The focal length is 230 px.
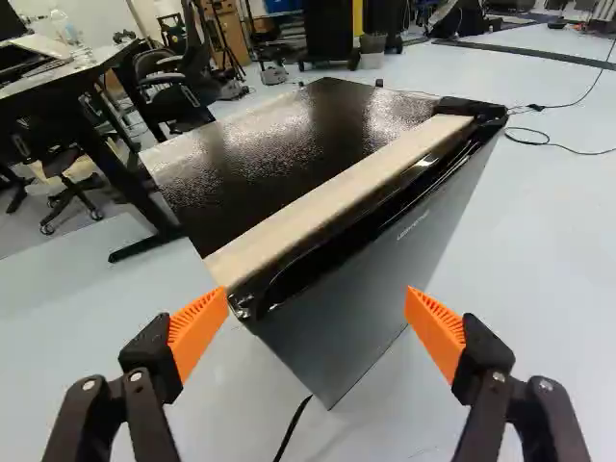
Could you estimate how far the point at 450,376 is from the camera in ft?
0.401

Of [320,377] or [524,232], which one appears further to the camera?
[524,232]

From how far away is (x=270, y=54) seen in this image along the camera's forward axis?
12.895ft

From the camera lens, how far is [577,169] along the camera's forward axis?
1455mm

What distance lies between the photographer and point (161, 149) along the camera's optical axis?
0.402 m

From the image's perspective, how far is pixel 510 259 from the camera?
108.9 centimetres

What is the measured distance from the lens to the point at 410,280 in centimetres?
48.7

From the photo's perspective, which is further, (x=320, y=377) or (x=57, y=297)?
(x=57, y=297)

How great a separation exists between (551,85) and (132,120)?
201.57 inches

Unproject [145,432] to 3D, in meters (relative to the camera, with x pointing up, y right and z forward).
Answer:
(-0.070, -0.062, 0.081)

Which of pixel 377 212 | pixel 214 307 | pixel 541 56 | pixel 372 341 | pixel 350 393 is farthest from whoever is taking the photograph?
pixel 541 56

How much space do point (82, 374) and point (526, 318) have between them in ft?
6.104

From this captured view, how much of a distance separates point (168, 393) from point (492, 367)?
0.161 metres

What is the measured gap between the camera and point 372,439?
0.720 meters

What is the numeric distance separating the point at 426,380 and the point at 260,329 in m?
0.855

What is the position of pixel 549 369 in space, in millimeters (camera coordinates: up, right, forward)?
(-456, 822, 790)

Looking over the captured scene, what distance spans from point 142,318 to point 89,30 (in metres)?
4.799

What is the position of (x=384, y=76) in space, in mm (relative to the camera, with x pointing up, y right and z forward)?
(2229, 906, 3095)

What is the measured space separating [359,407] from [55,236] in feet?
7.605

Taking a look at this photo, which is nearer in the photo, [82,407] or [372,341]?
[82,407]

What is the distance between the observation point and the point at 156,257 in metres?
1.347

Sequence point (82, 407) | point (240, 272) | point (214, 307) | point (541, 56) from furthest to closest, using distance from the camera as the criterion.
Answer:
point (541, 56)
point (240, 272)
point (214, 307)
point (82, 407)

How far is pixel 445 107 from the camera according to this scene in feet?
1.201
